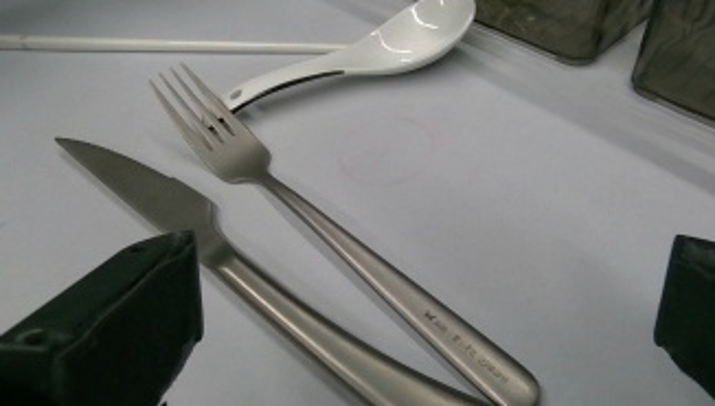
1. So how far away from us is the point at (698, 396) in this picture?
approx. 11.4 cm
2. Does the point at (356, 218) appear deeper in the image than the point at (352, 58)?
no
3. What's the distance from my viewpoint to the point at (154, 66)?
approx. 26.7 cm
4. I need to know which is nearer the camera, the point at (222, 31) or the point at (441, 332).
the point at (441, 332)
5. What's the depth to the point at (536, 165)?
approx. 17.2 cm
